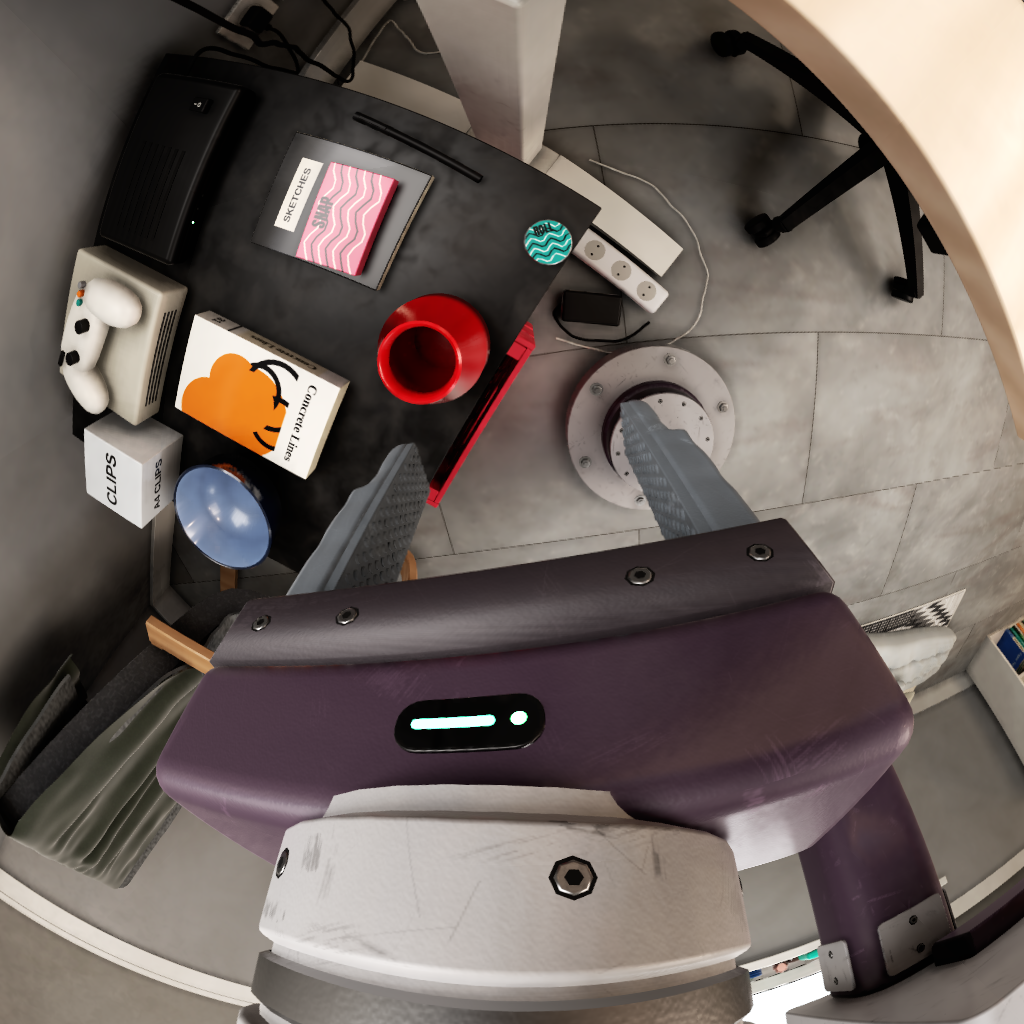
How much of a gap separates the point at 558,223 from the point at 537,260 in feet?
0.131

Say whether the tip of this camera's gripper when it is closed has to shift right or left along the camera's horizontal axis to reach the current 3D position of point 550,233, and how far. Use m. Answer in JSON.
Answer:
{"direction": "right", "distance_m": 0.030}

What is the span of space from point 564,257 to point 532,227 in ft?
0.130

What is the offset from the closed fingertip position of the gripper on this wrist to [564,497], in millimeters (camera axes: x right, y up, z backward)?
(114, 6, -819)

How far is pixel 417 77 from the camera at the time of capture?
1.783ft

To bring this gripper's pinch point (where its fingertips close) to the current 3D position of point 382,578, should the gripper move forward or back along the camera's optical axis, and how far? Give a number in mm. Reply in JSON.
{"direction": "back", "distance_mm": 54}

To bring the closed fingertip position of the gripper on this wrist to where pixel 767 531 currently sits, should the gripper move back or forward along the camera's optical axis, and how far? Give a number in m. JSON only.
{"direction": "back", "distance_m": 0.115}

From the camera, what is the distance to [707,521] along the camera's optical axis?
9.4 cm

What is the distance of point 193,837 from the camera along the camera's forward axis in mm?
847

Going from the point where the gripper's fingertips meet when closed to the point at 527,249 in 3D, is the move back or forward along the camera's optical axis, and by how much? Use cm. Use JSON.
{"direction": "forward", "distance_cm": 16.8}

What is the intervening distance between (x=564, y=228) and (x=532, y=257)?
0.040 m

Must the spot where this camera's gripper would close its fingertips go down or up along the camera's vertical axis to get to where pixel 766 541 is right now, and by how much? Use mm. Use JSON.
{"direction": "down", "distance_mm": 31}

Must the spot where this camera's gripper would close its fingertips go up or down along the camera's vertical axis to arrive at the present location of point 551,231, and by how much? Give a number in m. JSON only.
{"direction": "up", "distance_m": 0.221}

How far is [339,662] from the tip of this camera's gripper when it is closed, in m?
0.132

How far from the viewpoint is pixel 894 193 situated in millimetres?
486

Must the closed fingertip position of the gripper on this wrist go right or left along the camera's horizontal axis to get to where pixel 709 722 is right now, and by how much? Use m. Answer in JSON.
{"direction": "right", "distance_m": 0.018}

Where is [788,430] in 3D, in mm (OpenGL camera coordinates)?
(639, 188, -893)

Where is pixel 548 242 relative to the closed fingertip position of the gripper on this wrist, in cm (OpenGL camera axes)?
(2.9, 21.2, -16.4)

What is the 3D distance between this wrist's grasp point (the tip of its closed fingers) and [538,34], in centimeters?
32.0

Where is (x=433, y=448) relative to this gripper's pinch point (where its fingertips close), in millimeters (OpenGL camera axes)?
(-86, 40, -278)
